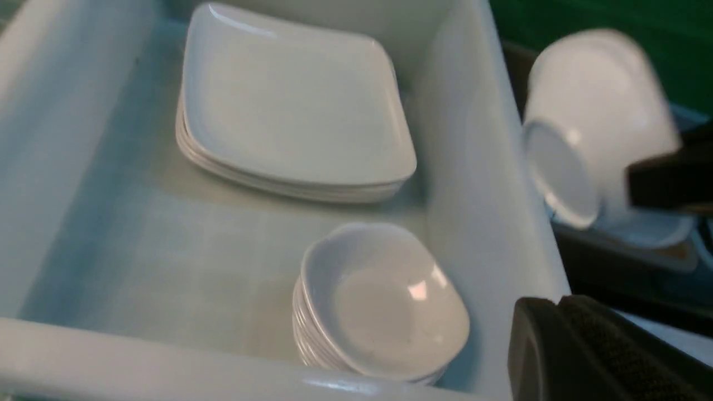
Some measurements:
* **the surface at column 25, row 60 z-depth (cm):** 32.9
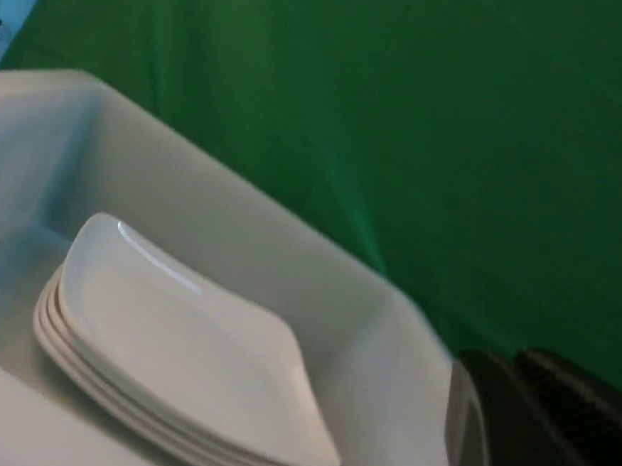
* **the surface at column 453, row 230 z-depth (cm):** 67.9
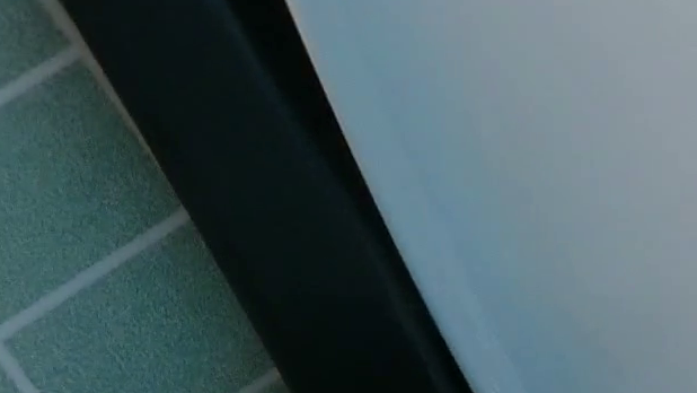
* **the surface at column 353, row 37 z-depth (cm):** 21.4
